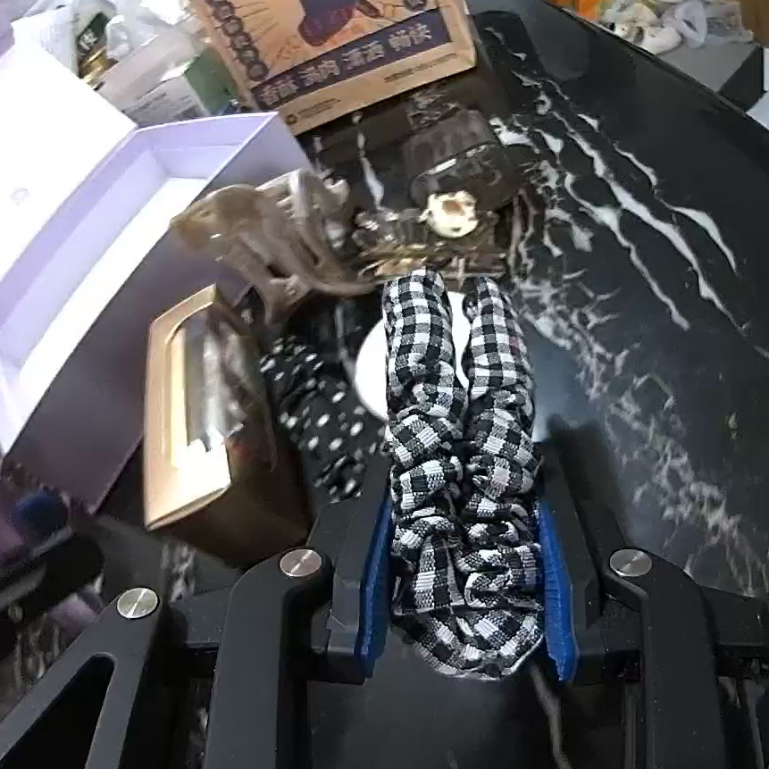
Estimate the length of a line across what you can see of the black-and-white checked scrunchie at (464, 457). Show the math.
Actual span ~ 2.7 cm
Edges: (390, 475), (536, 469)
Span in the image = sqrt((536 - 390)**2 + (475 - 469)**2) = 146 px
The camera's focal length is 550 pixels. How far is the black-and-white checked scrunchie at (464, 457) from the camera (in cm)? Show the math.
Distance = focal length * actual span / span in the image = 550 * 2.7 / 146 = 10.2 cm
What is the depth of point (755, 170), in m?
0.20
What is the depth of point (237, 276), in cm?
26.4
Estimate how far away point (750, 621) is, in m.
0.06
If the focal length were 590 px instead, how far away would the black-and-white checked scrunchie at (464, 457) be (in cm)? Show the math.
Distance = focal length * actual span / span in the image = 590 * 2.7 / 146 = 10.9 cm
